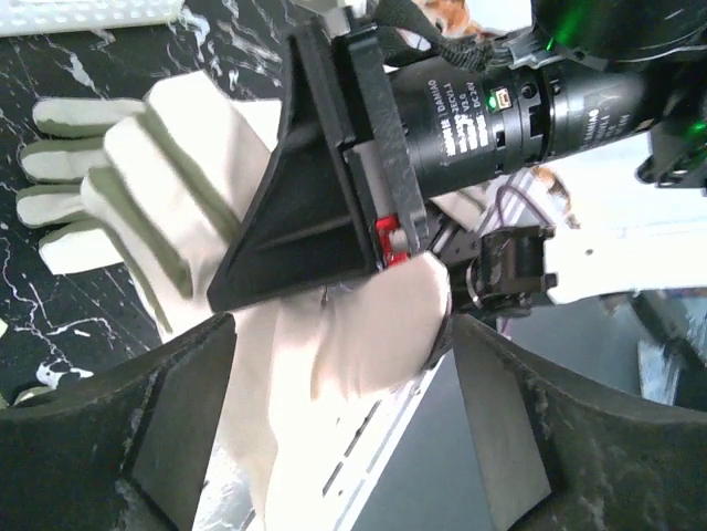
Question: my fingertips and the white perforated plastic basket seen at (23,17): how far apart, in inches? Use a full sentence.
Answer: The white perforated plastic basket seen at (23,17) sits 14.2 inches from the gripper's fingertips.

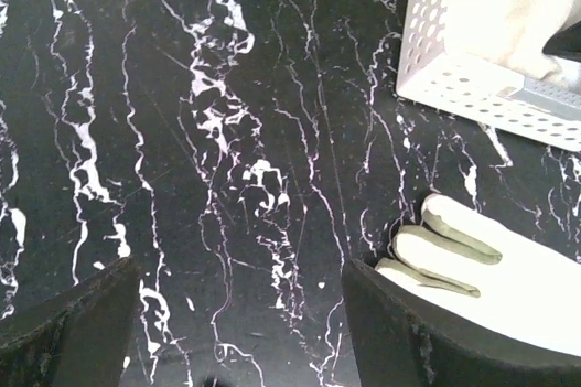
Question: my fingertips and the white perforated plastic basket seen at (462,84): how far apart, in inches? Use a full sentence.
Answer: The white perforated plastic basket seen at (462,84) sits 10.8 inches from the gripper's fingertips.

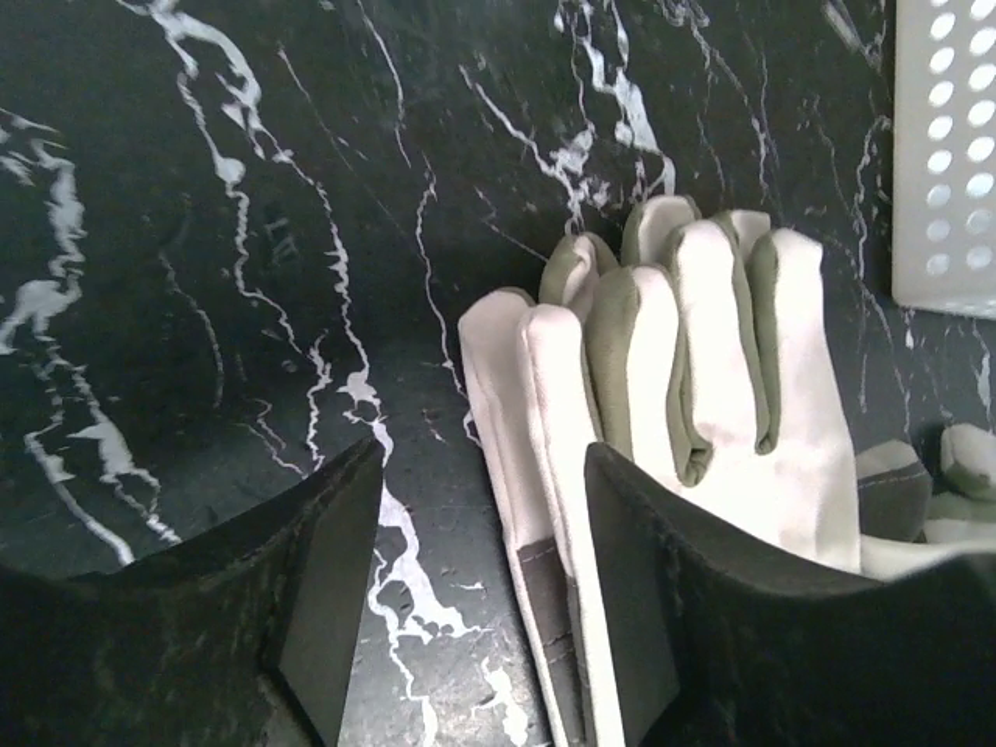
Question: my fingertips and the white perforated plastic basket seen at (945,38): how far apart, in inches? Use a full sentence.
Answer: The white perforated plastic basket seen at (945,38) sits 11.3 inches from the gripper's fingertips.

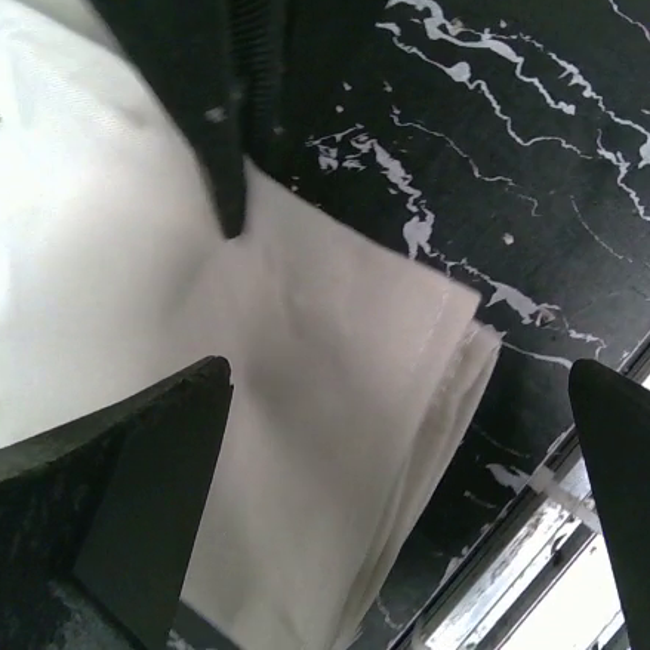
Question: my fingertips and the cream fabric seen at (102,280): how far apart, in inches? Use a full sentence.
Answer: The cream fabric seen at (102,280) sits 4.1 inches from the gripper's fingertips.

